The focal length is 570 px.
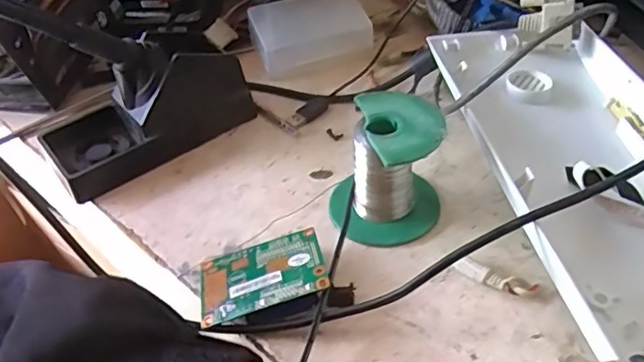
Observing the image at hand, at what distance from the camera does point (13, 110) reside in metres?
0.489

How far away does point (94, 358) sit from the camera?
0.589 feet

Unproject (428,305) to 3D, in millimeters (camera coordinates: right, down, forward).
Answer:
(58, 68, 312)

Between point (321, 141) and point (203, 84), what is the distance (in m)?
0.096

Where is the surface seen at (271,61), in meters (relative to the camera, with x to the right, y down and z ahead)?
(-0.042, -0.100, 0.477)

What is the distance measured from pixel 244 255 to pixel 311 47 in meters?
0.220

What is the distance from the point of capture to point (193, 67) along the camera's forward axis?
41.0 centimetres

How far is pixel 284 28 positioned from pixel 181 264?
24.1 cm

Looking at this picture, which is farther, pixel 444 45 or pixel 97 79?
pixel 97 79

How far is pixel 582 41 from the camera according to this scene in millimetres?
392

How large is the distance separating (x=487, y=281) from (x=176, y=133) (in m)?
0.239

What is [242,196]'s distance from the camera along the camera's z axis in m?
0.389

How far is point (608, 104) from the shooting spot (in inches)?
14.60

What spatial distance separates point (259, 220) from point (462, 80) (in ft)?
0.535

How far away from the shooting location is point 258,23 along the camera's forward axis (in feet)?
1.616

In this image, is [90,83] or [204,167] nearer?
[204,167]

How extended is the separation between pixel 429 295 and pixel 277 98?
224mm

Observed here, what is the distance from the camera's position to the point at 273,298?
30.4cm

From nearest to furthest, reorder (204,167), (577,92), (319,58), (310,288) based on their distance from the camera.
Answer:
1. (310,288)
2. (577,92)
3. (204,167)
4. (319,58)

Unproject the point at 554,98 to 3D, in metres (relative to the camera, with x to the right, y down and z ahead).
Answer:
(0.152, -0.054, 0.375)

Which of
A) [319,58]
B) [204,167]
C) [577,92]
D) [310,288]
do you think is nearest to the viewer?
[310,288]

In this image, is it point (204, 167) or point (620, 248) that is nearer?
point (620, 248)

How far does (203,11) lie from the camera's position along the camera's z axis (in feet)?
1.747
